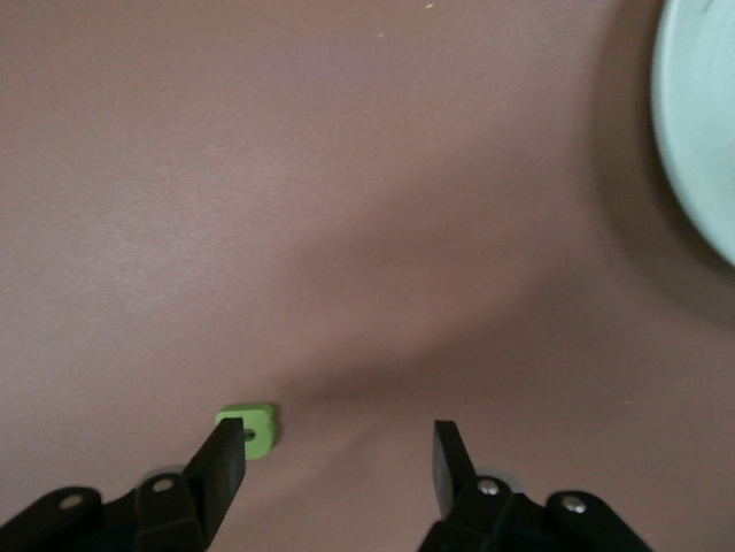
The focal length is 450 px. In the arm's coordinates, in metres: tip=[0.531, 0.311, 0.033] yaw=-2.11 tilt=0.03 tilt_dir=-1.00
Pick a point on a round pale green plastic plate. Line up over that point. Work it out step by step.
Round pale green plastic plate: pixel (693, 98)
Where the gripper would land: (344, 400)
Gap right in the picture: about 0.149 m
Gap up in the picture: about 0.130 m
Picture right, in the arm's axes = (cos(yaw), sin(yaw)) = (cos(-2.11), sin(-2.11)) = (-0.513, -0.858)
Picture up, in the arm's axes = (-sin(yaw), cos(yaw)) = (0.858, -0.513)
Move = gap right * picture right + gap up * picture up = 0.149 * (-0.513, -0.858) + 0.130 * (0.858, -0.513) = (0.035, -0.195) m
Goal = tip + move = (0.531, 0.311) + (0.035, -0.195) = (0.566, 0.116) m
Length of the move = sqrt(0.035^2 + (-0.195)^2) = 0.198 m
Lined up before the move (within 0.02 m)? 0.198 >= 0.02, so no
